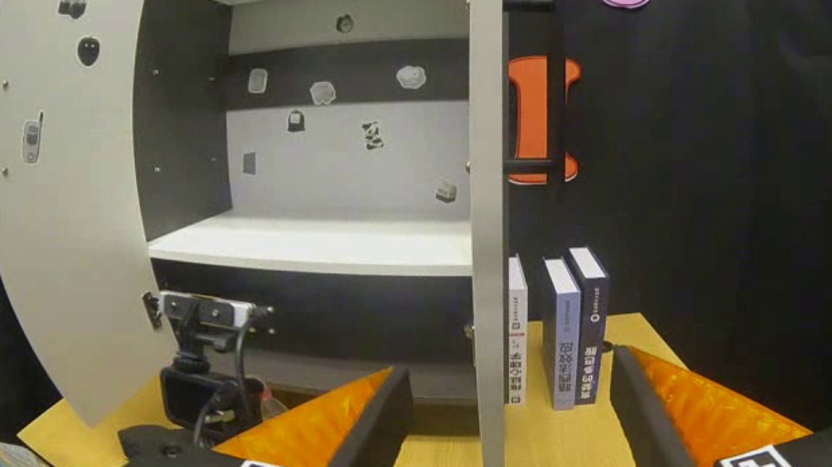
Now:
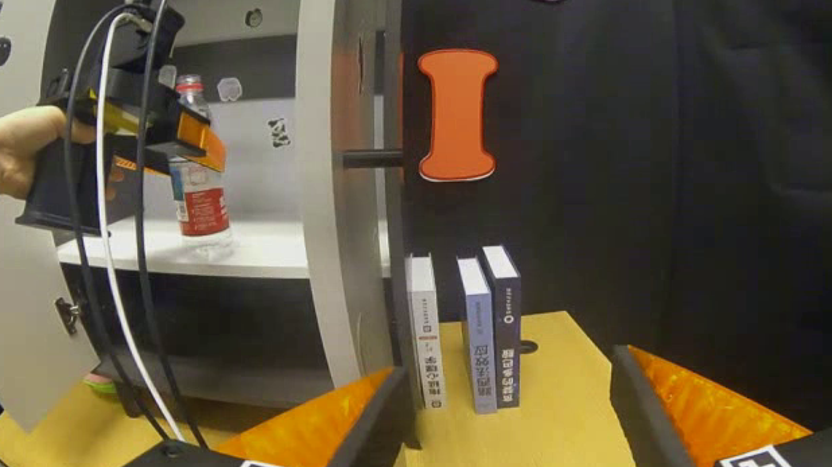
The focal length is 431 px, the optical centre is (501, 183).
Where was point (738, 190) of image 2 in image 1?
[810, 195]
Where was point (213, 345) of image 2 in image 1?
[299, 338]
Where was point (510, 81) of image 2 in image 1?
[593, 87]
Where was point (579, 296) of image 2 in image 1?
[658, 297]
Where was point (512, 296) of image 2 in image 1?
[599, 296]
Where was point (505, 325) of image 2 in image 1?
[591, 323]
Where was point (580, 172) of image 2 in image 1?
[662, 177]
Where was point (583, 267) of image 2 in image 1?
[663, 268]
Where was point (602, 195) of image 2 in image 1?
[681, 199]
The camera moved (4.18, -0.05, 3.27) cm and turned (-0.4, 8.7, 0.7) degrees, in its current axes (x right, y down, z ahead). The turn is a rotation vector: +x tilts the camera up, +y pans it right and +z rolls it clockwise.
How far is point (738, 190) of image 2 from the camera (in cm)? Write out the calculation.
Match in image 1: (810, 195)
Lens distortion: too large to triangulate
Depth ≈ 84.0 cm
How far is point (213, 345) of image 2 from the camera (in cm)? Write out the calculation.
Match in image 1: (299, 338)
Lens distortion: too large to triangulate
Depth ≈ 58.1 cm
